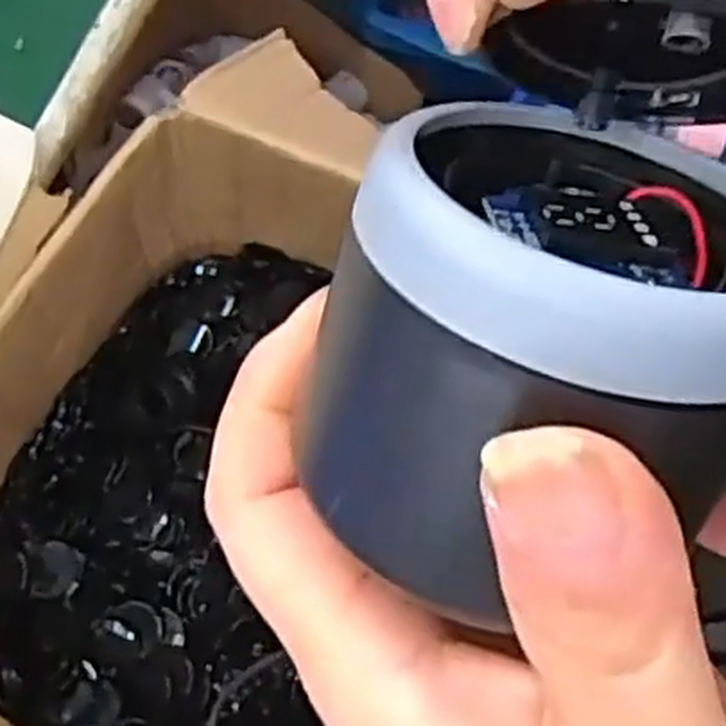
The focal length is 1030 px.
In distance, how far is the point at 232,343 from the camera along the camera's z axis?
0.81 meters

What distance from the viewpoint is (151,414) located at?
30.22 inches

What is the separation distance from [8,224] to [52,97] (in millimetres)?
87

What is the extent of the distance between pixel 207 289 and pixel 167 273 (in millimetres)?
37

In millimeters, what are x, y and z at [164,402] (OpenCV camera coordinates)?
(-153, 30, 774)

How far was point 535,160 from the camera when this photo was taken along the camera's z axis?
0.492ft

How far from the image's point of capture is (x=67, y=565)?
2.255ft

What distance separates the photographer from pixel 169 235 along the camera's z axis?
778mm

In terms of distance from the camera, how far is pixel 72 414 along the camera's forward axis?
2.505 feet

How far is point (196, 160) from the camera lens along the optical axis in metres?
0.65

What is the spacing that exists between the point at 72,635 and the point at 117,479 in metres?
0.13

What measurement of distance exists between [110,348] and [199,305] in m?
0.09

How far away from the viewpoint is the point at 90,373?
0.76 metres

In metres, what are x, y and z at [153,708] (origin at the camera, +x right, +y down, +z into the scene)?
(-0.139, 0.227, 0.671)

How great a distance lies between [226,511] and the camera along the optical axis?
15.7cm

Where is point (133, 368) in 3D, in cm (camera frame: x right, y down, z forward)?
(-17.6, 0.4, 76.9)
